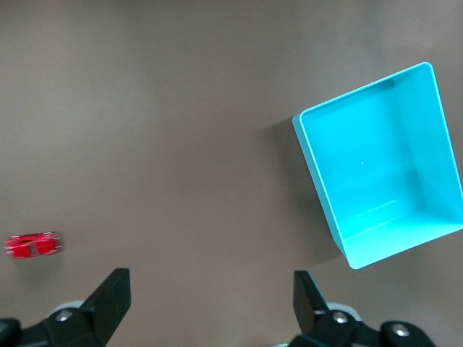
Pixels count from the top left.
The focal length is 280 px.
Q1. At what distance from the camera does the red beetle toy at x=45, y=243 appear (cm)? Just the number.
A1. 47.1

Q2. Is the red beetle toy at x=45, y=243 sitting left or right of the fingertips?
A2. left

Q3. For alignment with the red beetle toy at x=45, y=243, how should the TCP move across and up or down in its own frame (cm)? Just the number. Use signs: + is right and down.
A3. [-30.5, 9.4]

